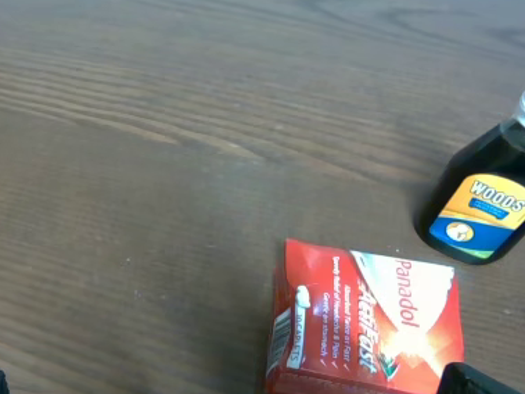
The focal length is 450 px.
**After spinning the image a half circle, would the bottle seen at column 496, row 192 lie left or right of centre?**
Left

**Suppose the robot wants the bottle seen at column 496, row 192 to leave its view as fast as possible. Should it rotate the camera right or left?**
Left

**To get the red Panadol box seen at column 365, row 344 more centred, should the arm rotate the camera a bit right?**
Yes

